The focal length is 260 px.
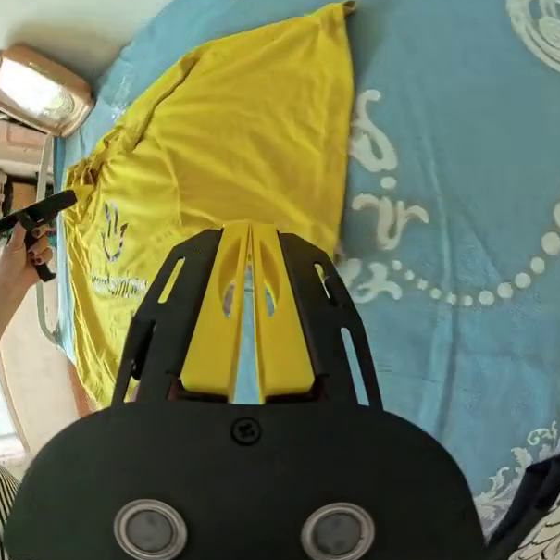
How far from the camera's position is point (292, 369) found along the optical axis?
0.227 feet

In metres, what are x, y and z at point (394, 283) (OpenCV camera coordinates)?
(0.089, 0.005, 0.193)

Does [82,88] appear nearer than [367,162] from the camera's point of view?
No

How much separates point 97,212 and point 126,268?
204mm

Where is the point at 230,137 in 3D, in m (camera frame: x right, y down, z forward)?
(-0.054, -0.157, 0.253)

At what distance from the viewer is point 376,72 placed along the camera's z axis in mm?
166

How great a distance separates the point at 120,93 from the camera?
418 millimetres

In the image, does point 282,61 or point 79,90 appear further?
point 79,90

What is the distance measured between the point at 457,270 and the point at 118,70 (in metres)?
0.80

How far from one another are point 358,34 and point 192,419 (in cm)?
28.9

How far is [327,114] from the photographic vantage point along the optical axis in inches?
7.56

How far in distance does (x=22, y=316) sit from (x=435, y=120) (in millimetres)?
3756

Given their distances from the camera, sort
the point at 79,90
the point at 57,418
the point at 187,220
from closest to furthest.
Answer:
the point at 187,220 < the point at 79,90 < the point at 57,418

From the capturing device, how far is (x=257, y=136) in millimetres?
235

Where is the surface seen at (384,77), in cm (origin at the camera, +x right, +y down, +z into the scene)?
(9.4, -16.2, 16.3)

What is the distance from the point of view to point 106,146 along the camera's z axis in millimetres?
441

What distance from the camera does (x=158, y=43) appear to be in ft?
1.05

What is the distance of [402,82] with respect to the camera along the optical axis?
157 millimetres

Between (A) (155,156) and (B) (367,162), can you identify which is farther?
(A) (155,156)

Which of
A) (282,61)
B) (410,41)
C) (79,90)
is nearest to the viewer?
(410,41)

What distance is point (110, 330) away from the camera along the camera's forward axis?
0.49m

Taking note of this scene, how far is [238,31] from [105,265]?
509 millimetres

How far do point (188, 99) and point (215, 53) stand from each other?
0.07 m
